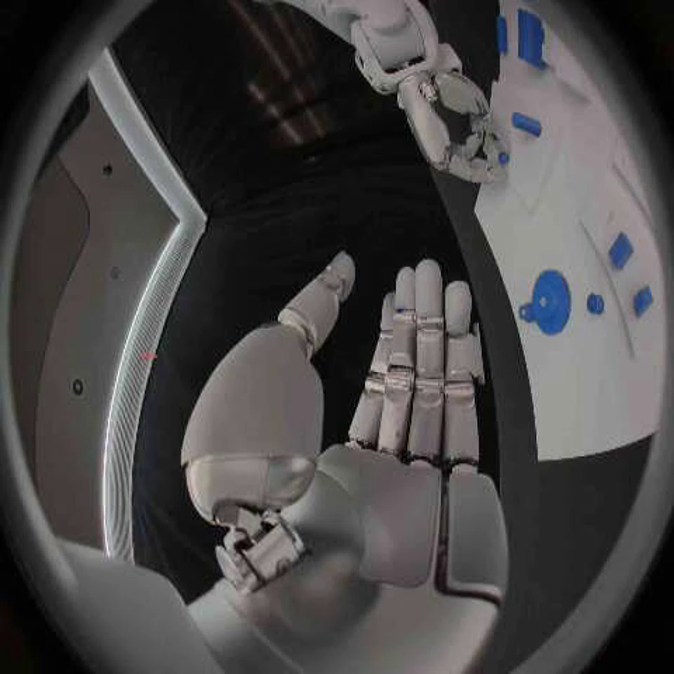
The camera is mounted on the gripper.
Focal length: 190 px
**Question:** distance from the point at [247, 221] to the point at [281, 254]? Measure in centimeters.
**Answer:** 57.3 cm.

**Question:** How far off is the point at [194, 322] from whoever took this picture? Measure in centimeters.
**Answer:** 110.9 cm.

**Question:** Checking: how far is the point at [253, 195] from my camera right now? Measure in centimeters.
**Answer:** 137.7 cm.

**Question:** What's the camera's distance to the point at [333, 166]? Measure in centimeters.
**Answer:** 104.7 cm.

